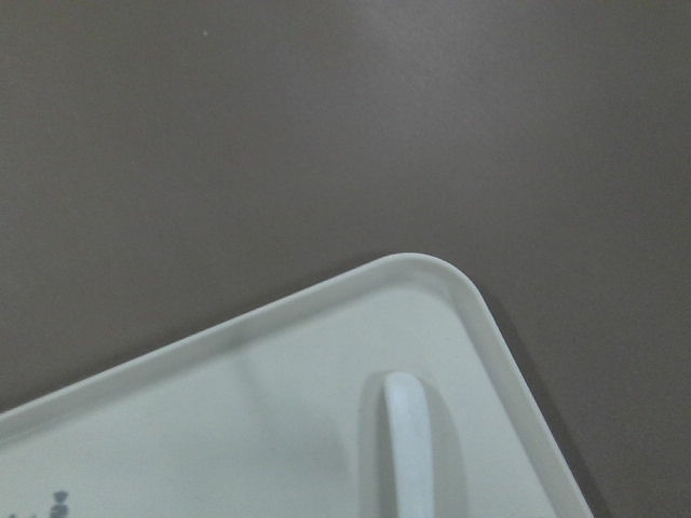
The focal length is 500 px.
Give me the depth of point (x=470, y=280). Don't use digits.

Twenty-three centimetres.

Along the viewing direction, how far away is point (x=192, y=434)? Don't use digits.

Twenty-one centimetres.

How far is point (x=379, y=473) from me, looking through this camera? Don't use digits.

Twenty-one centimetres.

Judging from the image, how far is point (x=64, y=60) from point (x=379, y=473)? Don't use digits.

Twenty-five centimetres.

